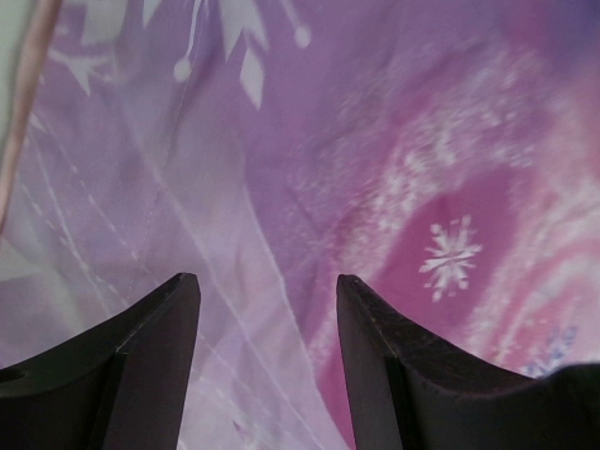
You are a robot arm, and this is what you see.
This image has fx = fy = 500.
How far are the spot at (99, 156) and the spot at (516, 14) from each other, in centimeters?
approx 21.2 centimeters
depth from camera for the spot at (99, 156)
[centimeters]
Depth: 16.1 centimeters.
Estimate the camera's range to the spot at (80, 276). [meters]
It's about 0.163 meters away.
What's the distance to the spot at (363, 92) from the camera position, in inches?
The depth is 8.1 inches.
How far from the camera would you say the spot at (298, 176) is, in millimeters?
Roughly 195 millimeters from the viewpoint.
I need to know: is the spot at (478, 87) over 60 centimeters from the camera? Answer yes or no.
No.
